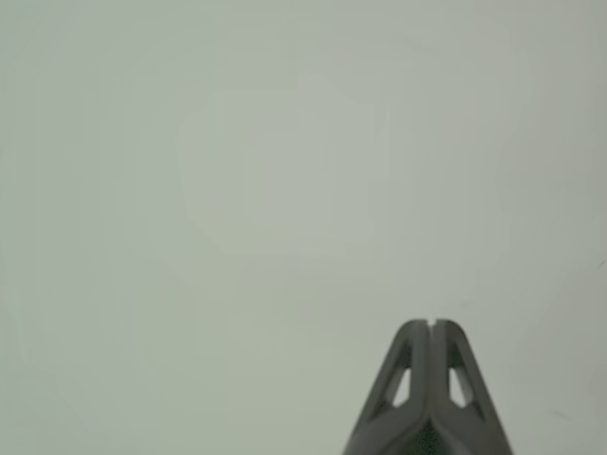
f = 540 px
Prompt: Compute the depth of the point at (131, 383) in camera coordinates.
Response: Roughly 85.4 centimetres.

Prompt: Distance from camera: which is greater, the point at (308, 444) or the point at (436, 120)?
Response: The point at (308, 444).

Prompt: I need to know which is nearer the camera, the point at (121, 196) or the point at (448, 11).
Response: The point at (448, 11).

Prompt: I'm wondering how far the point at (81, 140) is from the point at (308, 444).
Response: Roughly 53.9 centimetres.

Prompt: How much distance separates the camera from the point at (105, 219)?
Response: Roughly 74.5 centimetres.

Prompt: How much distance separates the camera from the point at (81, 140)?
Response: Roughly 70.6 centimetres.

